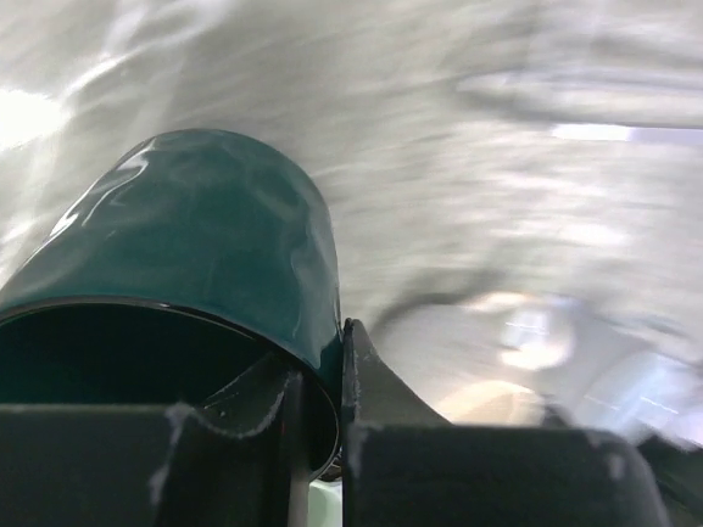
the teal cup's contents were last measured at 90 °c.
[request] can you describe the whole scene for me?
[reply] a glossy dark teal cup-like object sits on the left, with dark gripper fingers along the bottom of the view. behind it is a shiny, silvery grey surface with bright reflections. on the right there are some blurry pale and shiny items that are hard to make out.
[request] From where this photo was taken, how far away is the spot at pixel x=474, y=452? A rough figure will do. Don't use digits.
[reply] three centimetres
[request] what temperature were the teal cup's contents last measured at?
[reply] they were last measured at 90 °c.
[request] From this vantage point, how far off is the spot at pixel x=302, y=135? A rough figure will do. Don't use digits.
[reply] twenty-four centimetres
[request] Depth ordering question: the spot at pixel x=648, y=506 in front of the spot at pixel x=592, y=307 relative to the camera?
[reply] yep
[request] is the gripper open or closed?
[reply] it looks mostly closed, with the fingertips close together at the rim.
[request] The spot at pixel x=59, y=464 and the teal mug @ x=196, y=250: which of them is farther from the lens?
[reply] the teal mug @ x=196, y=250
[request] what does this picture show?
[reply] a close-up of a robot's dark gripper at the rim of a glossy dark teal cup or mug, with a shiny grey surface and blurry objects behind it.
